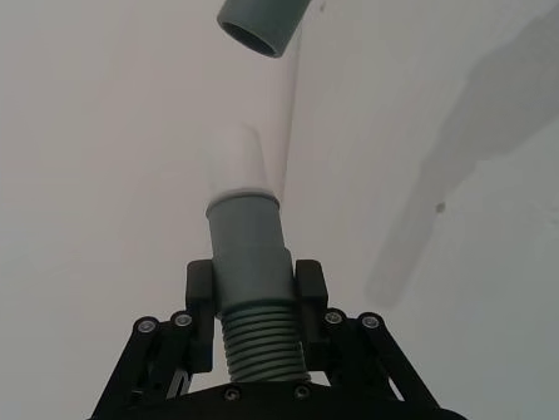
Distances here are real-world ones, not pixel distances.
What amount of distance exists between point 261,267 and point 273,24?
0.07 m

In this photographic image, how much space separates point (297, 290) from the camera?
5.76 inches

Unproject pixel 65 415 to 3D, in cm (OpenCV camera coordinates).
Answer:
(-13.0, 12.5, 28.6)

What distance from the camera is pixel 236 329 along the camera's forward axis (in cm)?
14.1

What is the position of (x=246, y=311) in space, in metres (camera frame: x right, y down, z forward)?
(-0.010, 0.029, 0.141)

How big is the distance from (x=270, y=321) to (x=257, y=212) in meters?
0.03

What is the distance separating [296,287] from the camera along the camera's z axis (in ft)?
0.49

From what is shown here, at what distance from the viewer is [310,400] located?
0.10 metres

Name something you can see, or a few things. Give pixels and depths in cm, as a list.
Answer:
- tipped cuff [248,240]: 14.9 cm

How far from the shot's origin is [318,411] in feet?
0.33

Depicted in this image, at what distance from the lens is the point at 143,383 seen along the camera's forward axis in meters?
0.12

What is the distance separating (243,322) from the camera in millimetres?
140

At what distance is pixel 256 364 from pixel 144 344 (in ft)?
0.10

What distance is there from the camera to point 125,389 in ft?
0.37
